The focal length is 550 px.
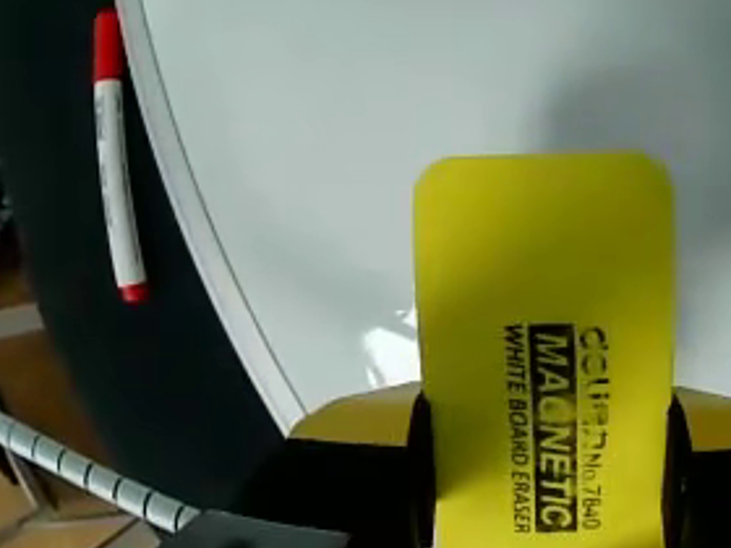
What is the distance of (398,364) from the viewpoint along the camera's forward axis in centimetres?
21.4

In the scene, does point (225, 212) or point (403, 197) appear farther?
point (225, 212)

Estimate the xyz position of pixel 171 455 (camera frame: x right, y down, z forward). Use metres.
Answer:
(-0.113, 0.102, 0.284)

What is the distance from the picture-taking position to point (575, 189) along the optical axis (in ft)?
0.29

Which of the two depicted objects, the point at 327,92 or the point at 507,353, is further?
the point at 327,92

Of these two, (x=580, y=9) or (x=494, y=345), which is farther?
(x=580, y=9)

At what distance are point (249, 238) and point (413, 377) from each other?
8.7 centimetres

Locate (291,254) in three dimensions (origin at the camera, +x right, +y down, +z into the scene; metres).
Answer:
(-0.030, -0.007, 0.223)

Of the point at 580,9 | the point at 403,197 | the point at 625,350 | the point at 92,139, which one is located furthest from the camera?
the point at 92,139

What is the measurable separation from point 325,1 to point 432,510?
18.4cm

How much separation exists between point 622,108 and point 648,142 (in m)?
0.01

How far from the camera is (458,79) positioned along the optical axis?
7.31 inches

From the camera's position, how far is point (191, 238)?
9.52 inches

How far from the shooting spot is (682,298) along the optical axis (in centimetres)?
17.0

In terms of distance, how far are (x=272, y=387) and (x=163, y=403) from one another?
8.1 cm

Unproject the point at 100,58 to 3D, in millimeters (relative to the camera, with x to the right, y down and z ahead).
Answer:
(-145, -97, 248)

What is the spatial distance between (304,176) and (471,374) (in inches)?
5.45

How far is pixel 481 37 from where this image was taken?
18.0 centimetres

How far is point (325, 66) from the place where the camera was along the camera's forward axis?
204 mm

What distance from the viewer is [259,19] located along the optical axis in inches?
8.37

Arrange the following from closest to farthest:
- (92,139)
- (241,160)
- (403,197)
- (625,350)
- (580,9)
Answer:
(625,350)
(580,9)
(403,197)
(241,160)
(92,139)

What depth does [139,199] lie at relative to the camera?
0.849 feet

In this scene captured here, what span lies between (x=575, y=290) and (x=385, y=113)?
129mm
